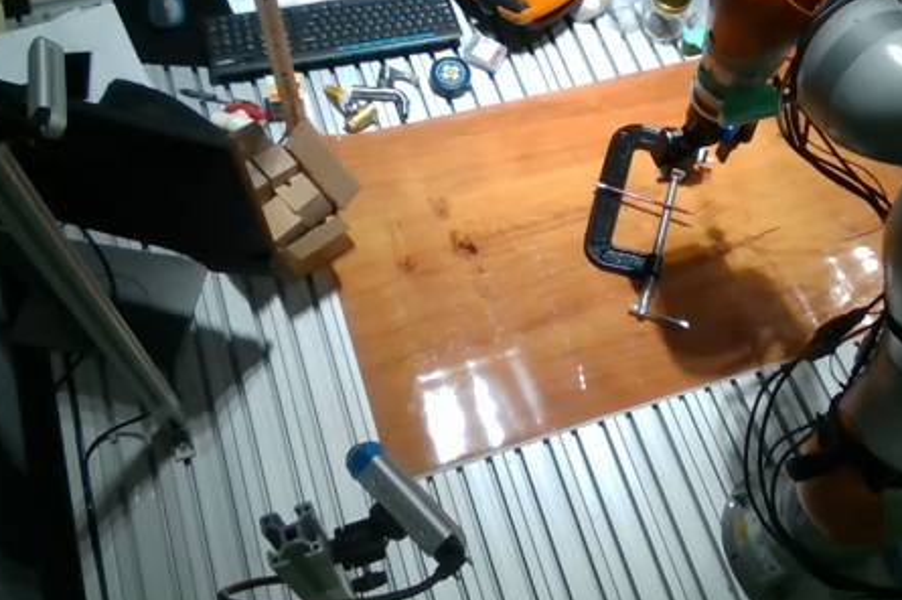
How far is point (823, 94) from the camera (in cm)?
86.2
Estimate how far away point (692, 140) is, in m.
1.25
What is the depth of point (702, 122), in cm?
119.5
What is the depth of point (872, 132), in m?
0.83
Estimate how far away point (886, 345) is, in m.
0.87
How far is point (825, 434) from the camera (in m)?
0.95
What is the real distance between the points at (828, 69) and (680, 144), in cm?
41.7
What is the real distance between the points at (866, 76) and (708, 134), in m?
0.39
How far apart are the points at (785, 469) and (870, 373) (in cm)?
16.6
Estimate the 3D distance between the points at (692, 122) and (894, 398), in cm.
48.8
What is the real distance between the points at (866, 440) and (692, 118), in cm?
49.4
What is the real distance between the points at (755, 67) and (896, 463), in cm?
46.4
